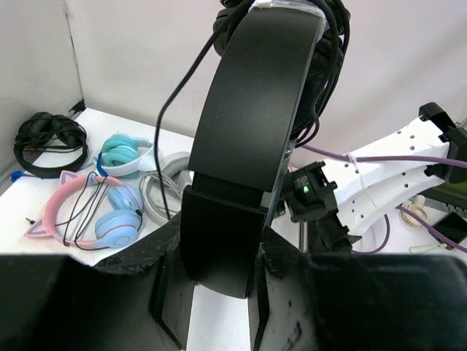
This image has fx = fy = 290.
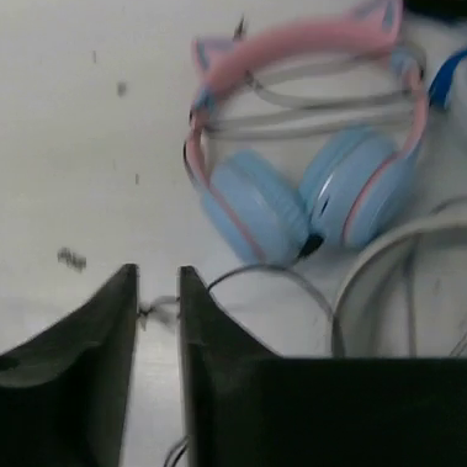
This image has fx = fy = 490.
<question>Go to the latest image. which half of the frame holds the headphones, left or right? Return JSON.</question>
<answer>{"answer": "right"}</answer>
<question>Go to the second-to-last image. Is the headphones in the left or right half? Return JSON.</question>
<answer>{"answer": "left"}</answer>
